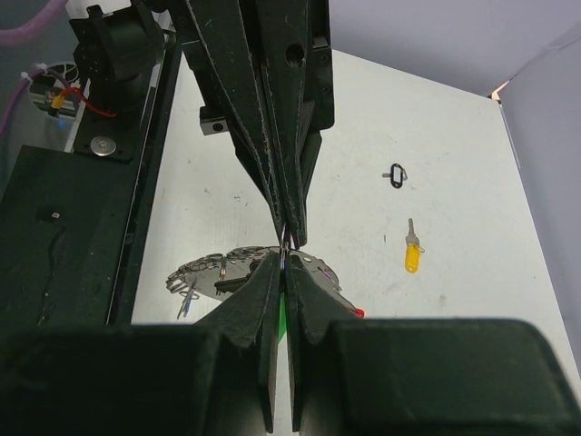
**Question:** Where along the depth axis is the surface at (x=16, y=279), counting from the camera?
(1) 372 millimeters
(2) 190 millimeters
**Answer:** 1

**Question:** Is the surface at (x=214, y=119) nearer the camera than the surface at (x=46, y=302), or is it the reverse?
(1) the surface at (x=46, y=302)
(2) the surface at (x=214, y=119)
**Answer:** 2

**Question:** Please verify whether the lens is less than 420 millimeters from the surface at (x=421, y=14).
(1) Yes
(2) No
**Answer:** 2

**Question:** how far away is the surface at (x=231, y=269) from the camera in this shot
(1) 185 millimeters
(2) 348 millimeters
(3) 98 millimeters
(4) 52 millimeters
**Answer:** 1

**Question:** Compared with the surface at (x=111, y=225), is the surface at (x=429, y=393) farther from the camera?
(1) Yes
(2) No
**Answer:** 2

